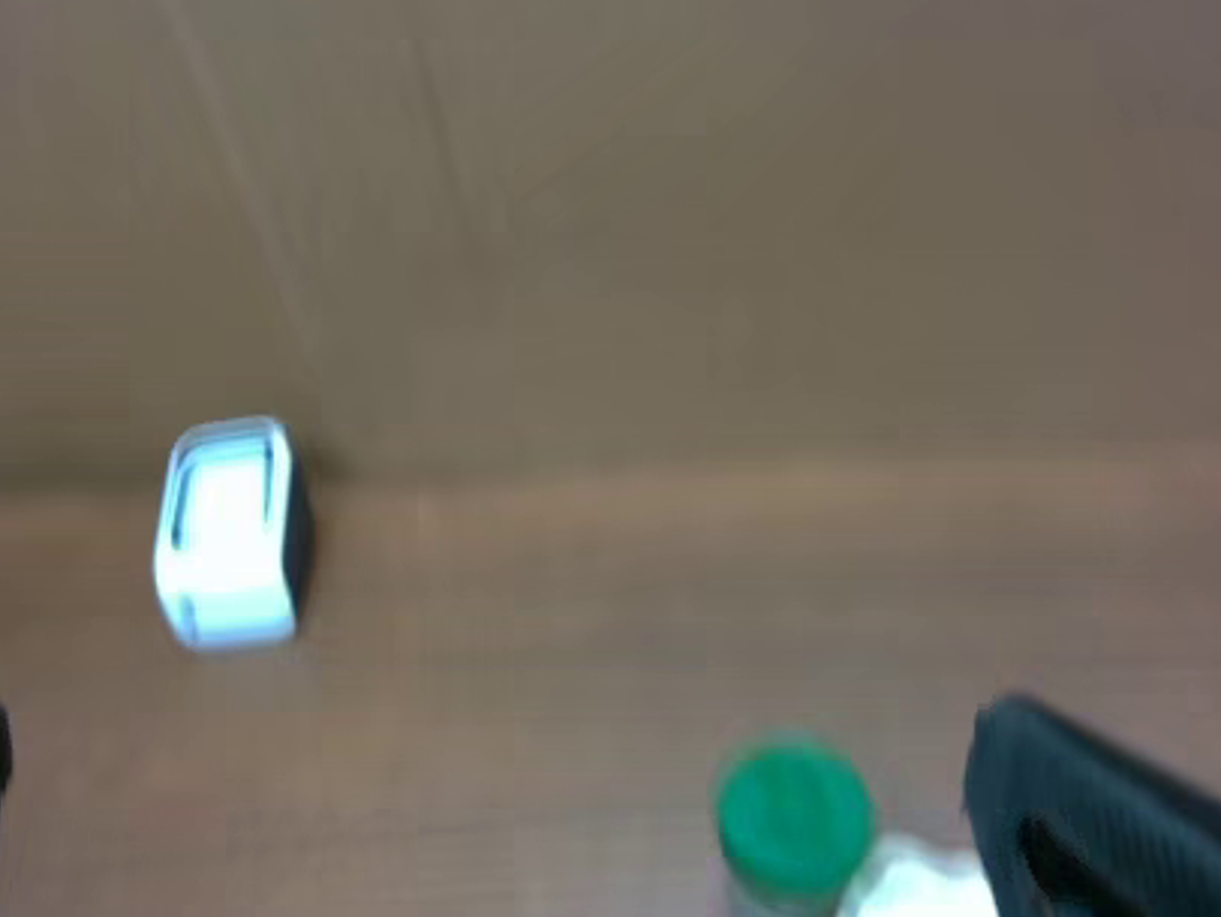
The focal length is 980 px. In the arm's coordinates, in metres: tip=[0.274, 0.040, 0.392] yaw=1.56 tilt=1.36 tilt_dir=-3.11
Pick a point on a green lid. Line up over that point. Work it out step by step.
Green lid: at (792, 816)
Where the gripper would land: below the image
Gap right in the image ≈ 0.055 m
Gap up in the image ≈ 0.166 m
Image right, in the arm's axes = (cos(yaw), sin(yaw)) = (cos(1.56), sin(1.56)) = (0.011, 1.000)
Image up, in the arm's axes = (-sin(yaw), cos(yaw)) = (-1.000, 0.011)
Move = gap right × image right + gap up × image up = 0.055 × (0.011, 1.000) + 0.166 × (-1.000, 0.011) = (-0.165, 0.057) m
Goal = tip + move = (0.274, 0.040) + (-0.165, 0.057) = (0.109, 0.097) m
Length of the move = √((-0.165)² + 0.057²) = 0.175 m
Lined up before the move (within 0.02 m)? 0.175 ≥ 0.02, so no
